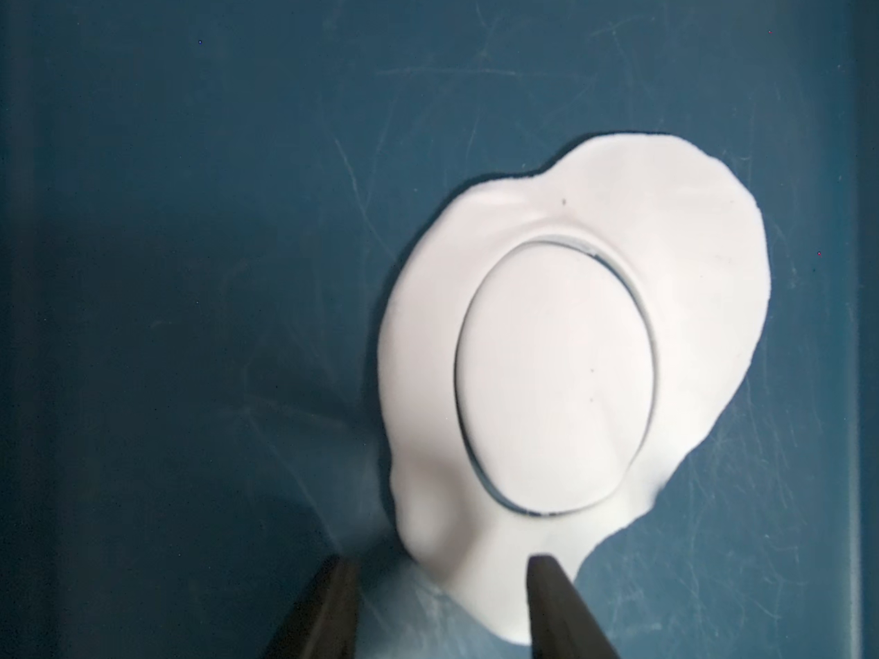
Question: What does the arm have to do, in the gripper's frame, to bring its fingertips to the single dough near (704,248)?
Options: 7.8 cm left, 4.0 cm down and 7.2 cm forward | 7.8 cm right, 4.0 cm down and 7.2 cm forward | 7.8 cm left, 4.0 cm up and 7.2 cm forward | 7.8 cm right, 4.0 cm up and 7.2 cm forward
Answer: 7.8 cm right, 4.0 cm up and 7.2 cm forward

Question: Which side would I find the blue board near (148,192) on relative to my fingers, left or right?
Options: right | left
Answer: left

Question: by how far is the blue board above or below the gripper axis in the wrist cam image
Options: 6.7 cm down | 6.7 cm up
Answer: 6.7 cm up

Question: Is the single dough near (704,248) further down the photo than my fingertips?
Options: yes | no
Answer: no

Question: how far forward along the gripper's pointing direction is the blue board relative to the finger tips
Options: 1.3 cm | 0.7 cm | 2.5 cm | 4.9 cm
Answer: 2.5 cm

